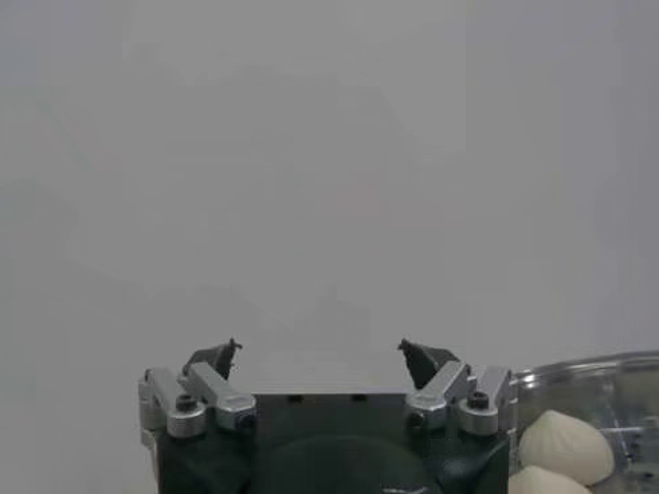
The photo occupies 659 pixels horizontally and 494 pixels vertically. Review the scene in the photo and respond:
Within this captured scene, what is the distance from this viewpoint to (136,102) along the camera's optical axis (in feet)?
1.689

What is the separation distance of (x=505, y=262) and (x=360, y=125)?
0.831ft

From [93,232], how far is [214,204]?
15.1cm

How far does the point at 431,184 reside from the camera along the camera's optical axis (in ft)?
1.861

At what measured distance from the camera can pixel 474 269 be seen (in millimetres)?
578

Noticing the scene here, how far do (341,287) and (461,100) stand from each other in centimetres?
27.8

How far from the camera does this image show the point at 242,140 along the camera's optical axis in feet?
1.753

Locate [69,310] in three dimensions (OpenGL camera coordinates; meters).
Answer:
(-0.320, -0.078, -0.517)

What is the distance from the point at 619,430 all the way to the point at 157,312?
0.526 meters

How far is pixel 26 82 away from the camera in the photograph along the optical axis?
0.496m

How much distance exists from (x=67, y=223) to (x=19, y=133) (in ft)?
0.394

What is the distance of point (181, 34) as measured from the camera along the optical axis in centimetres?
51.9

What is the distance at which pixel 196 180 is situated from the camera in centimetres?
52.9

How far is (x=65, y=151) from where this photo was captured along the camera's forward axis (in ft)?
1.663

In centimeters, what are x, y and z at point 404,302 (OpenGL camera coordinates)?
(9.4, -7.0, -56.8)

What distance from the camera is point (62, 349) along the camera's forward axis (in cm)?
51.8

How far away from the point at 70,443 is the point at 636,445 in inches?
24.81

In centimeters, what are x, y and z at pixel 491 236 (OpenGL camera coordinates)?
(20.5, 1.3, -58.0)
